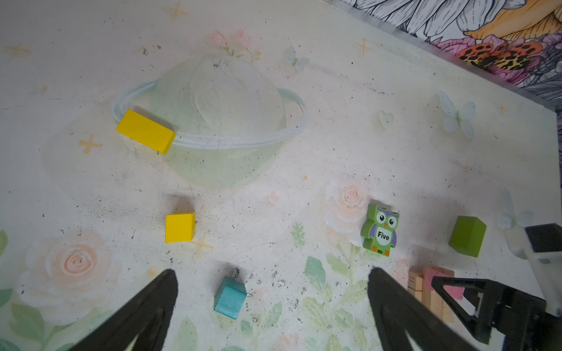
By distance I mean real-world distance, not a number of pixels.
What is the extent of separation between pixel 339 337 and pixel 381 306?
0.288 m

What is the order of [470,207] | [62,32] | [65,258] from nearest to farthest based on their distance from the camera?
[65,258] → [62,32] → [470,207]

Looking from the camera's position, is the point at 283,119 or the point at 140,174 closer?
the point at 140,174

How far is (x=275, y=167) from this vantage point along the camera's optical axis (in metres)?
0.307

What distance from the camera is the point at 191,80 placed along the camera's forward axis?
292 mm

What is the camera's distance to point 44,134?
24.1 cm

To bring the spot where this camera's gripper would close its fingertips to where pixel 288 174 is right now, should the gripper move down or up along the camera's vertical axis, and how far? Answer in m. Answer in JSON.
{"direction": "up", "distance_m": 0.043}

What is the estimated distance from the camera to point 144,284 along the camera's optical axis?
24.8cm

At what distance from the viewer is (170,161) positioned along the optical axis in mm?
272

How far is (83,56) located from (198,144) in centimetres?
18.0

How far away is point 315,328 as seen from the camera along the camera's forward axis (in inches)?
11.53

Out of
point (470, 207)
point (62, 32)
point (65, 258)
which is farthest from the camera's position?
point (470, 207)

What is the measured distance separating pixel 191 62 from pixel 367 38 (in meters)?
0.330

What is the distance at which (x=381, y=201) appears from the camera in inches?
13.70

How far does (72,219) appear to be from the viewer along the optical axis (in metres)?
0.238

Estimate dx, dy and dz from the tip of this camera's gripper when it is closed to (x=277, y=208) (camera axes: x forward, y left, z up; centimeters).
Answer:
(20.6, -0.6, -0.6)

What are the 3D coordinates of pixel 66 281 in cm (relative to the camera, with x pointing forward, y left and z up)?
(22.9, 24.1, -12.3)

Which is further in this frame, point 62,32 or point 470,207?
point 470,207

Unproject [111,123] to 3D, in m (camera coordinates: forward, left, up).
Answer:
(0.261, 0.214, 0.056)

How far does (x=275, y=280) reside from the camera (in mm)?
287

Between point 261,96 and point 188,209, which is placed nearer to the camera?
point 188,209

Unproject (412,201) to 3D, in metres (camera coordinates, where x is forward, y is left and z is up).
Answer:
(0.364, -0.255, -0.056)

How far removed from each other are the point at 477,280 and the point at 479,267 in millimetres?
198

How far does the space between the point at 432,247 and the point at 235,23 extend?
502 millimetres

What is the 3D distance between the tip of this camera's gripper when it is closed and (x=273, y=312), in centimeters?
23.4

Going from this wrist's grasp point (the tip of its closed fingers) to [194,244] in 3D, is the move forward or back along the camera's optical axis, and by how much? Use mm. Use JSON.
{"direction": "forward", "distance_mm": 173}

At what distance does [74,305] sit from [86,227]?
3.23 inches
